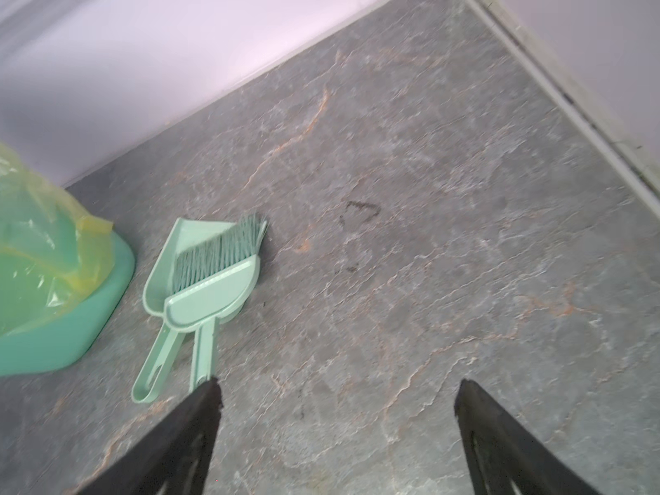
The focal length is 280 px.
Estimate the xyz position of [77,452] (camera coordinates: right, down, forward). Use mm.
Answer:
(-302, 230, 350)

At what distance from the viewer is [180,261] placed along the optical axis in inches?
14.76

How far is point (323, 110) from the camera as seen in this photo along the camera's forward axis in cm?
38.7

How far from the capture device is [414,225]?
11.64 inches

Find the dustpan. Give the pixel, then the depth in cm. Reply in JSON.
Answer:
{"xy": [164, 265], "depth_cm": 37.5}

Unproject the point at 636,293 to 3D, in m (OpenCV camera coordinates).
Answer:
(0.250, 0.035, 0.219)

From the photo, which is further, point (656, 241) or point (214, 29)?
point (214, 29)

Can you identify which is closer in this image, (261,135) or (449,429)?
(449,429)

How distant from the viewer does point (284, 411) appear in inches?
11.15

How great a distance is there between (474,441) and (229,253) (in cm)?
31.0

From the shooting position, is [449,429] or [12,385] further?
[12,385]

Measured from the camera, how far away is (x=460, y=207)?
0.28 meters

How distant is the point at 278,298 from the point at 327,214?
0.356 feet

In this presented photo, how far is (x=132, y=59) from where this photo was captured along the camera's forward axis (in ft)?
1.38

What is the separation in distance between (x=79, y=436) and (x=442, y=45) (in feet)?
2.13

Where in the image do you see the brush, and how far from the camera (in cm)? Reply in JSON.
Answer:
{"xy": [211, 300], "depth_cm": 31.1}

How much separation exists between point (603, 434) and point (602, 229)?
0.15 metres

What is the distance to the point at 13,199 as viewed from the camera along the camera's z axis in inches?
10.17

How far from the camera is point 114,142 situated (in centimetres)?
50.9
